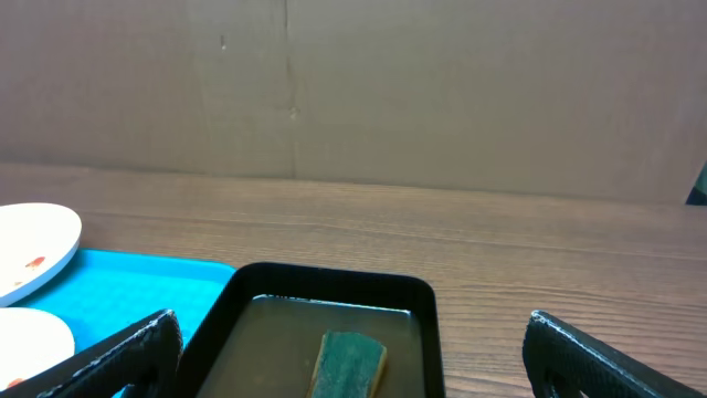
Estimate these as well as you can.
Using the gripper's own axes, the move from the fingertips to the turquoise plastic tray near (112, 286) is 9.9 in left, 6.6 in down and 8.9 in forward.
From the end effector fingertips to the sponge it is 7.3 in.
